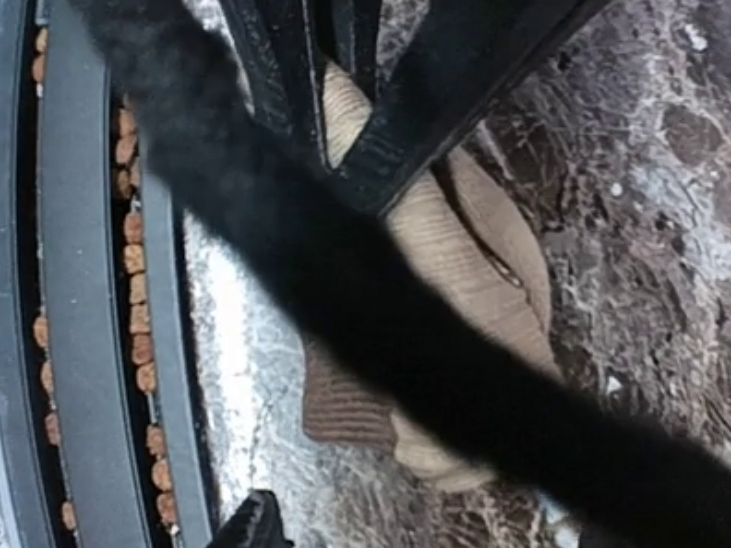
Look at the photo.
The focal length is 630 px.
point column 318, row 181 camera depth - 11.9 centimeters.
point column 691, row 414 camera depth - 13.8 centimeters.
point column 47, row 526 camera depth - 14.5 centimeters.
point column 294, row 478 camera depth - 14.3 centimeters.
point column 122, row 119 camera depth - 15.6 centimeters.
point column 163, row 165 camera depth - 15.1 centimeters.
